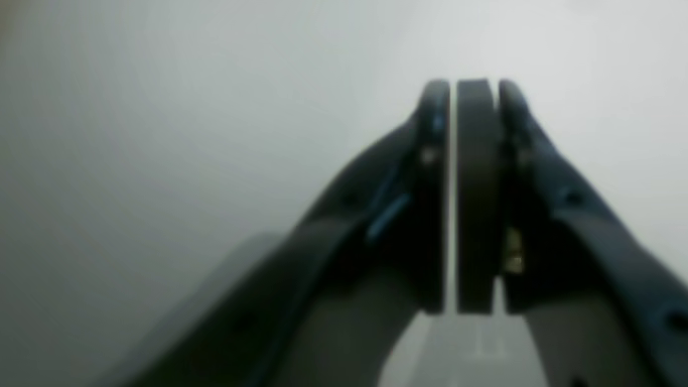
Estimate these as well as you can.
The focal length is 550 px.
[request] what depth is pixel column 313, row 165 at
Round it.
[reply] 23 centimetres
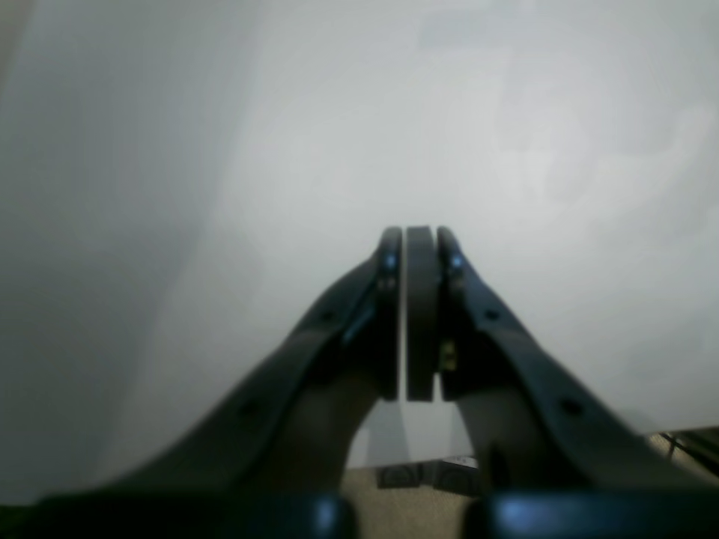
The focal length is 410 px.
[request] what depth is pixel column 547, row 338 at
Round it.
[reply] 16 centimetres
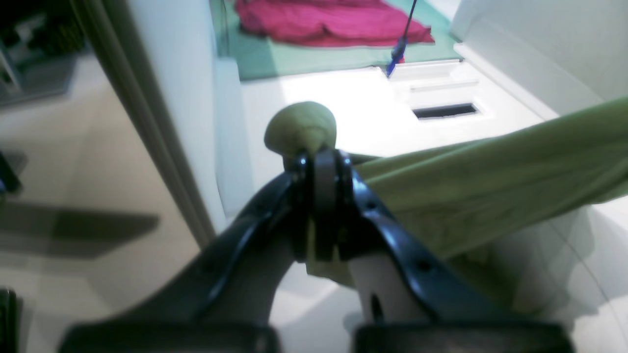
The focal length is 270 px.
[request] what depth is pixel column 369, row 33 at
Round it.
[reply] 96 centimetres
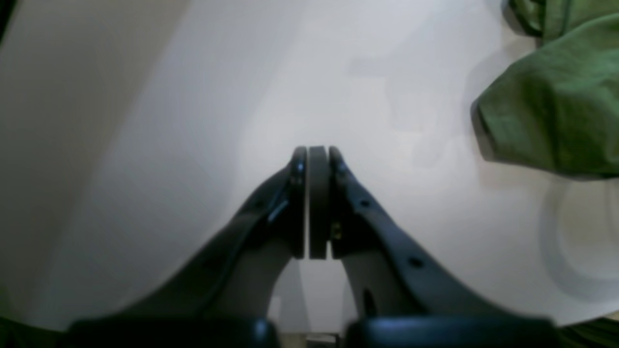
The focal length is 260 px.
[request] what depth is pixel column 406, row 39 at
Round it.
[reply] 21 centimetres
